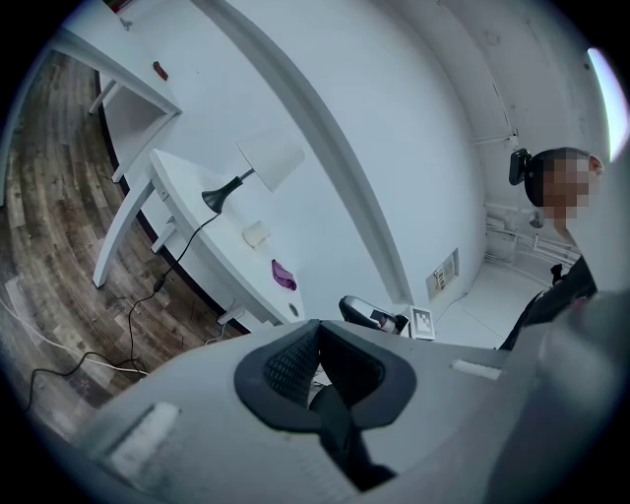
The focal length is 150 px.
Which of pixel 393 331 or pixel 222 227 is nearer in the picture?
pixel 393 331

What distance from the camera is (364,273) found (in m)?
1.169

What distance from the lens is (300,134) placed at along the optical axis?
2.639 ft

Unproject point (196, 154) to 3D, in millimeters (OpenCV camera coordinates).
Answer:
(-739, -578, 690)

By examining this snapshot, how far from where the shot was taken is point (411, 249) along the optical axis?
1042mm

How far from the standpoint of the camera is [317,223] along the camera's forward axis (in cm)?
98.5

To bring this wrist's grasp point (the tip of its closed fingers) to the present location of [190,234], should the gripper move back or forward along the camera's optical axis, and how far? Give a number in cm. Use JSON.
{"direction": "forward", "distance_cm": 21.0}

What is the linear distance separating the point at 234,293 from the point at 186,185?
0.353 meters

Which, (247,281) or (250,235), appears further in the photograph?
(250,235)

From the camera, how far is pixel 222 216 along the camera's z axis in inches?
19.02

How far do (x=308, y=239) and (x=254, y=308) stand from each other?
0.632 meters

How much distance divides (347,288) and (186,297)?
3.971 ft

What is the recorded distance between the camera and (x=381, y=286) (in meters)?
1.256

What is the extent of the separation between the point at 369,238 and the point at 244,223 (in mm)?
861

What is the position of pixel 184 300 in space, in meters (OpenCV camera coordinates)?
(-0.880, 0.364, 0.783)

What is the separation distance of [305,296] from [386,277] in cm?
72.3

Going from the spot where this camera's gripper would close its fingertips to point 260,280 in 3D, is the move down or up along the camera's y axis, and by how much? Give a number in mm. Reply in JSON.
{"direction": "down", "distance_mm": 56}

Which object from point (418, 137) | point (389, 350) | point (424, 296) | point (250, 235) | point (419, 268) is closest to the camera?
point (389, 350)

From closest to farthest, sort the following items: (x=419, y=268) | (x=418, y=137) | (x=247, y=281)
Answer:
(x=247, y=281) → (x=418, y=137) → (x=419, y=268)

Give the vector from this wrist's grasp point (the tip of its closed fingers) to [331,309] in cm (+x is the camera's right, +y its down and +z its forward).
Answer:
(12.7, 47.9, 109.3)

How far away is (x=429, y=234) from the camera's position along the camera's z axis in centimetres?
105.5

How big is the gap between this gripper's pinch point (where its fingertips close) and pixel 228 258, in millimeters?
352

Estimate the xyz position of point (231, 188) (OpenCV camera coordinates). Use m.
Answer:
(-0.280, -0.196, 0.445)

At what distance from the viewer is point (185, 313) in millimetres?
735

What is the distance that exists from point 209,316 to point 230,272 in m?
0.889

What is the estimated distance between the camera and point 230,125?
0.691m

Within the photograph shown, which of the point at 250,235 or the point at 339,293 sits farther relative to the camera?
the point at 339,293
